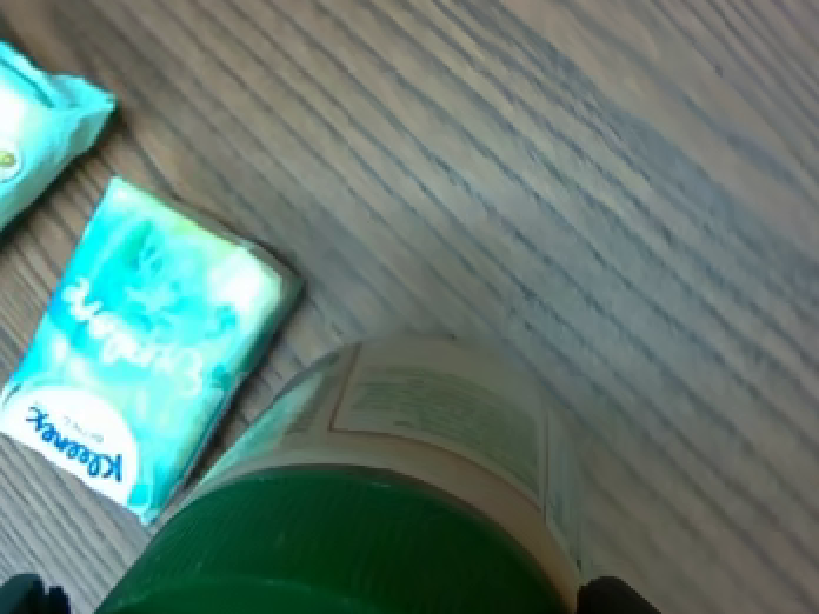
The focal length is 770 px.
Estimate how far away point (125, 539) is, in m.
0.222
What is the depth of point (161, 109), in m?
0.215
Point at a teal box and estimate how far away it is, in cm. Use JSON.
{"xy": [172, 297], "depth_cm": 18.9}
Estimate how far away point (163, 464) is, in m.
0.191
